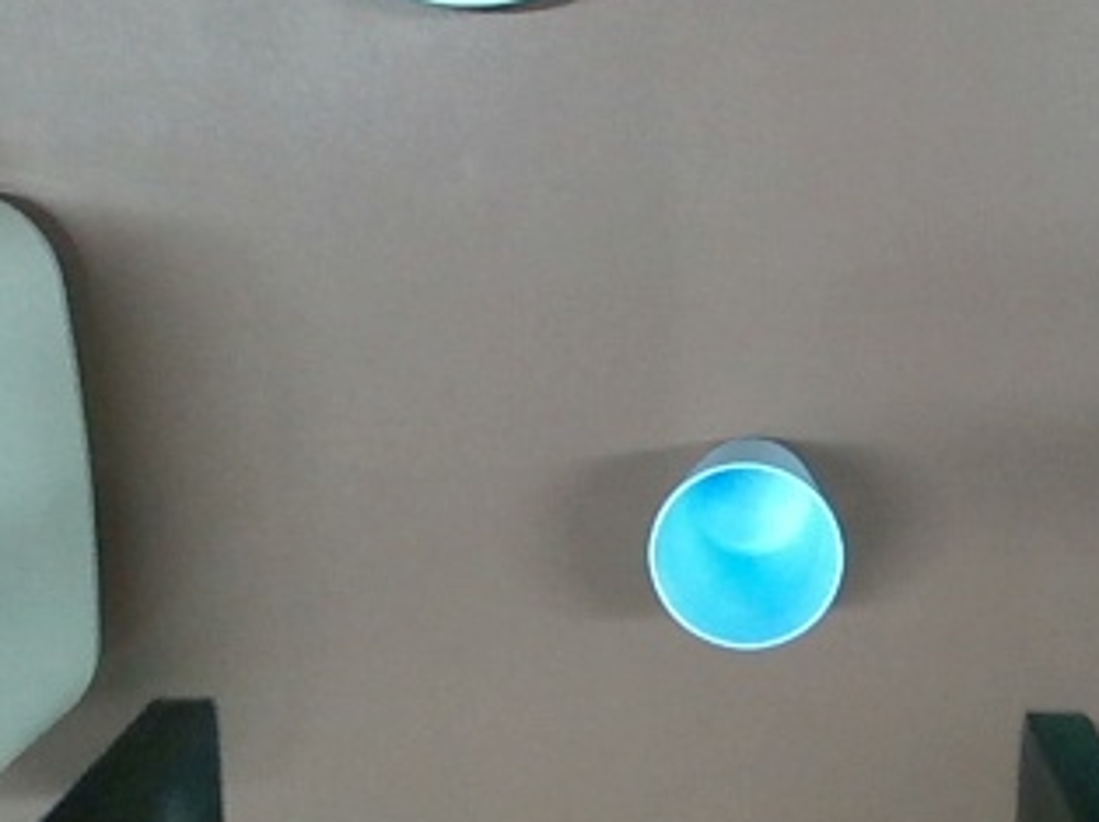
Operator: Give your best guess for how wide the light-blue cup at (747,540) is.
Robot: Approximately 3.2 inches
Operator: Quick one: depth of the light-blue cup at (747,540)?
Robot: Approximately 23.7 inches
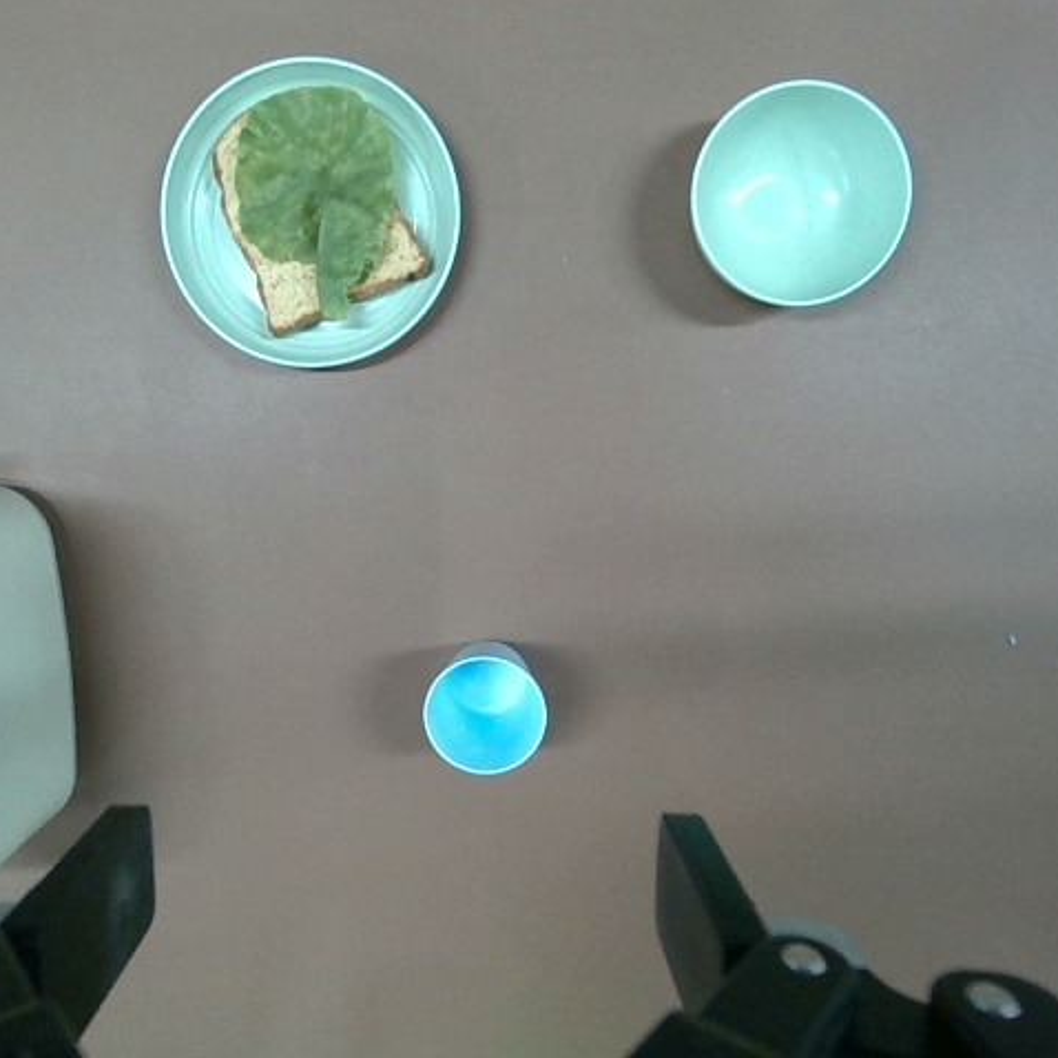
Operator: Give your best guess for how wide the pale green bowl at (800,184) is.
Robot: Approximately 5.2 inches
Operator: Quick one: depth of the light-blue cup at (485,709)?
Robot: Approximately 23.7 inches
